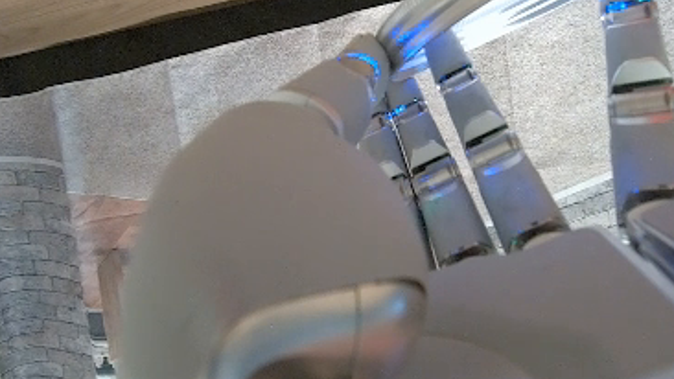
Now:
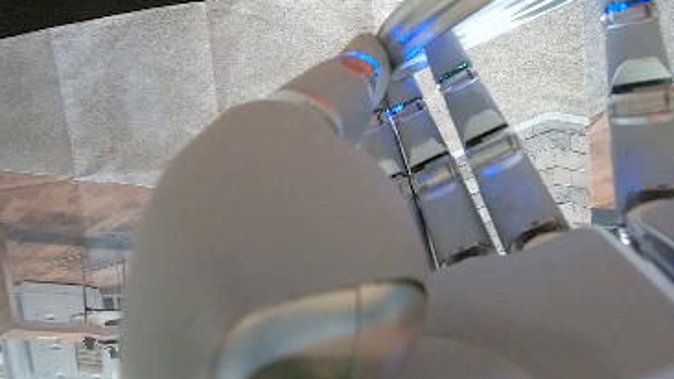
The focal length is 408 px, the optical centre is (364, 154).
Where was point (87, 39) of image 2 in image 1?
[201, 68]
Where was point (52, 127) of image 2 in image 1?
[168, 155]
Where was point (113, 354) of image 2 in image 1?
out of view
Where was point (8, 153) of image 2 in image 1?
[126, 181]
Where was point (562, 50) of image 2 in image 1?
out of view
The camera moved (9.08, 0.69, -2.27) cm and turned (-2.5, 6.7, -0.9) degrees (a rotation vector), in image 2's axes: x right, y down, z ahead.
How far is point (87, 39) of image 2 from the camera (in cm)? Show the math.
Same point in image 1: (201, 68)
Lens distortion: small, but non-square pixels can throw off triangulation
Depth ≈ 55.5 cm
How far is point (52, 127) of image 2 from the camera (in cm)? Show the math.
Same point in image 1: (168, 155)
Lens distortion: small
Corrected for the turn = (168, 155) rotated by (2.5, -6.7, 0.9) degrees = (105, 133)
Shift in x = 105 - 52 = 53 px
Pixels from centre = 105 - 364 = -259 px
Depth = (focal length * move right - pixels from centre * move ahead) / shift = (408 * 9.08 - (-259) * (-2.27)) / 53 = (3704.64 - 587.93) / 53 = 3116.71 / 53 = 58.8 cm
